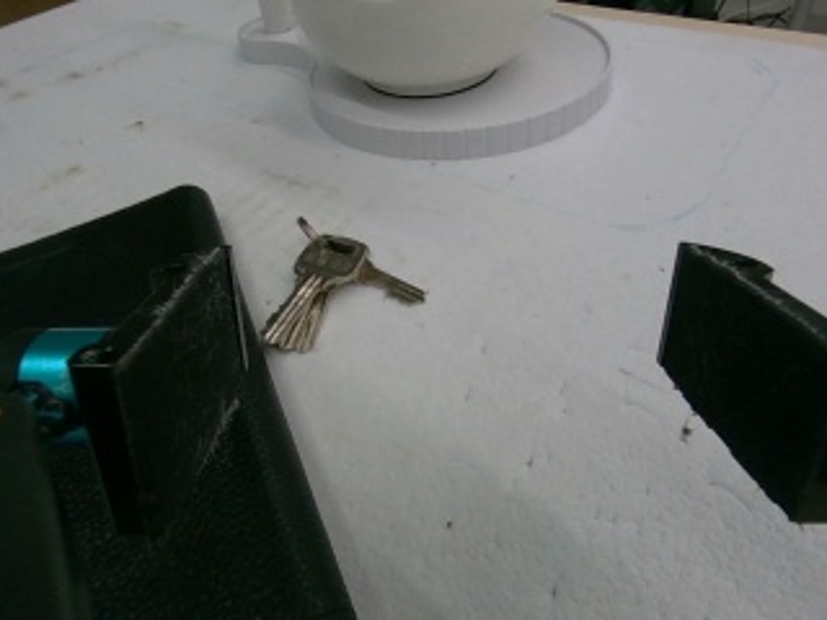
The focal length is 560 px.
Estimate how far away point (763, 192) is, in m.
0.222
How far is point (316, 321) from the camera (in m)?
0.196
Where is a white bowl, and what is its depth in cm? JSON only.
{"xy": [425, 47], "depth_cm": 24.6}
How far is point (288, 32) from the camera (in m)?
0.375
